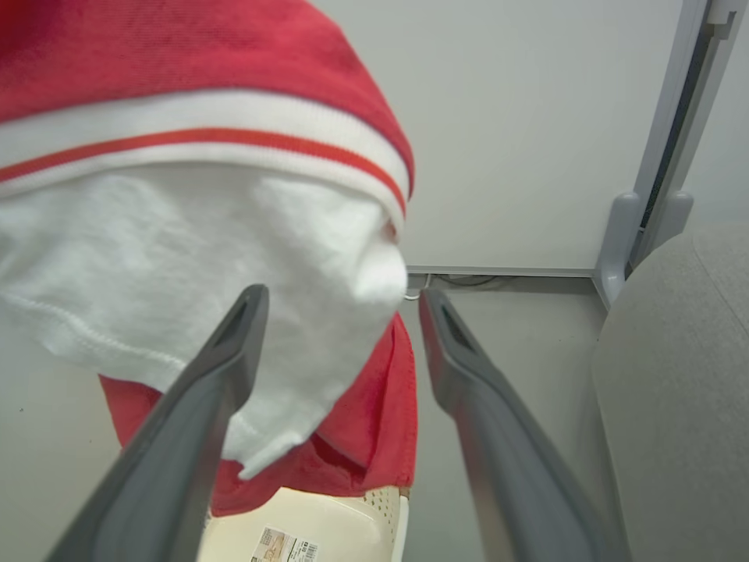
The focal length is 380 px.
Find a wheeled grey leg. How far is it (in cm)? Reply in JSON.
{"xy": [628, 205], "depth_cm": 63.5}
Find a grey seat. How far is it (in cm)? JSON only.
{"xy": [722, 360], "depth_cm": 27.3}
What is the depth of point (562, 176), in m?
0.639
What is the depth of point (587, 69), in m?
0.538
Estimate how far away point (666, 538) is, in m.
0.284
